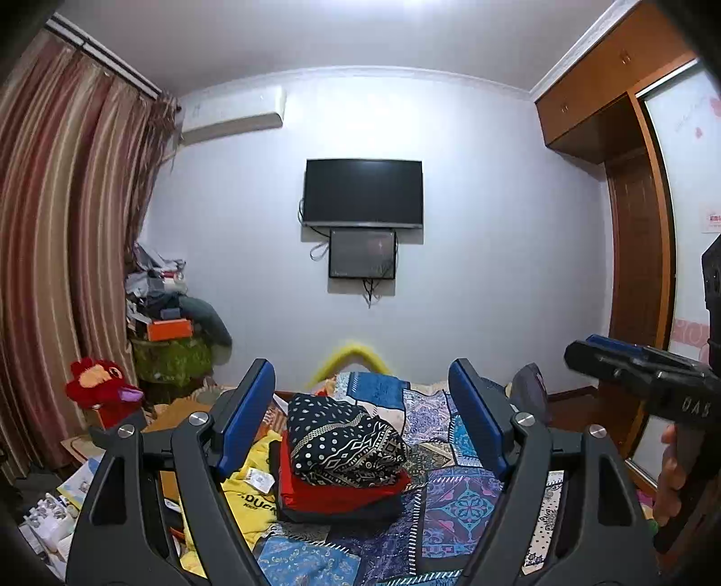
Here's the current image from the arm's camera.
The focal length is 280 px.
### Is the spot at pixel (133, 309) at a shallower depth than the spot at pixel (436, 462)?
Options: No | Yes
No

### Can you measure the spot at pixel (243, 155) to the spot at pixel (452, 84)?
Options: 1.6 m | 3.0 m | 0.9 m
1.6 m

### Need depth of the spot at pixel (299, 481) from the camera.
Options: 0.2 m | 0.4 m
0.4 m

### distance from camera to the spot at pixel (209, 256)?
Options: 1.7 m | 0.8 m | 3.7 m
1.7 m

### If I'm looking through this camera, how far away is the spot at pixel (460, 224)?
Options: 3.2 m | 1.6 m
1.6 m

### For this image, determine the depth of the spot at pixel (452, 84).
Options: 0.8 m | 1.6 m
1.6 m

